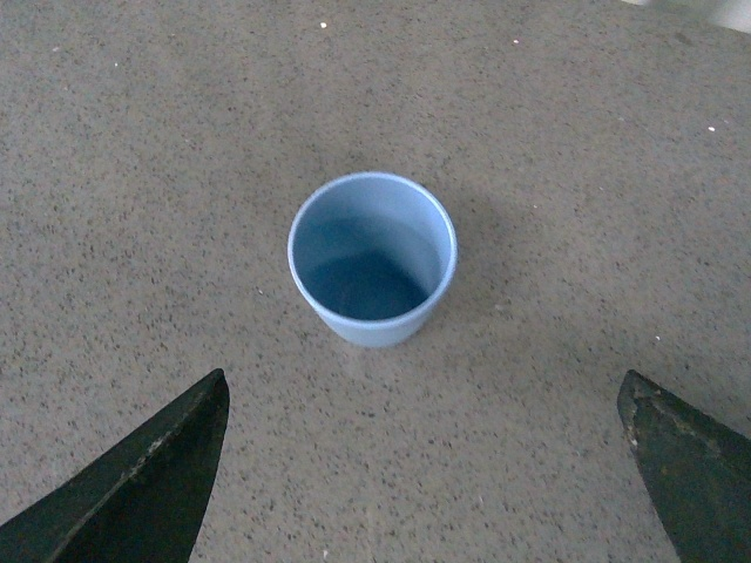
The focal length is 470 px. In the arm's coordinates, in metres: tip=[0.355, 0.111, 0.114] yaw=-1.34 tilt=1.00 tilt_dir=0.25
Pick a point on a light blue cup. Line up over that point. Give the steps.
Light blue cup: at (371, 246)
Going straight down, the gripper lands at: (392, 476)
Error right in the picture ≈ -0.015 m
Error up in the picture ≈ 0.125 m
Picture right, in the arm's axes = (cos(yaw), sin(yaw)) = (cos(-1.34), sin(-1.34)) = (0.229, -0.973)
Picture up, in the arm's axes = (-sin(yaw), cos(yaw)) = (0.973, 0.229)
Move = error right × picture right + error up × picture up = -0.015 × (0.229, -0.973) + 0.125 × (0.973, 0.229) = (0.118, 0.043) m
Goal = tip + move = (0.355, 0.111) + (0.118, 0.043) = (0.473, 0.154) m
Length of the move = √(0.118² + 0.043²) = 0.126 m
Lined up before the move (within 0.02 m)? 0.126 ≥ 0.02, so no
